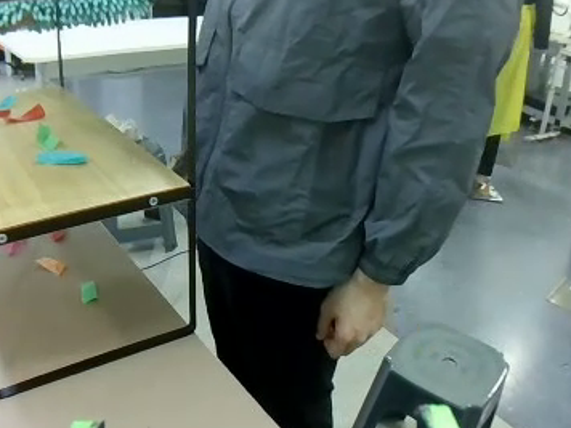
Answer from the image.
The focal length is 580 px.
Depth to the spot at 568,26, please. Report lengths in meters. Answer in JSON. -> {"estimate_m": 4.868}
How far is the spot at 204,106 from where the picture was taken? Report lengths in meters. Answer in JSON. -> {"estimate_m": 0.749}
How far is the spot at 445,387 from me, looking through this camera? Report lengths in meters. Answer in JSON. -> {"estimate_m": 1.161}
What is the distance between the spot at 568,26 and the spot at 445,387, measured point to point? Report lengths in meters. Answer in JSON. -> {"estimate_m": 4.900}
Tell me the distance from the camera to the spot at 129,161. Report lengths in meters. Answer in JSON. -> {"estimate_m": 0.527}
How far does the camera sit from the spot at 135,154? Report lengths in meters. Answer in JSON. -> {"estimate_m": 0.538}
In the actual world, the spot at 427,207 is how far from the spot at 135,154? Report lengths in meters. Answer in JSON. -> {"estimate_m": 0.296}
Check: the spot at 427,207 nearer than 1 m to camera? Answer in JSON. -> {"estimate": true}
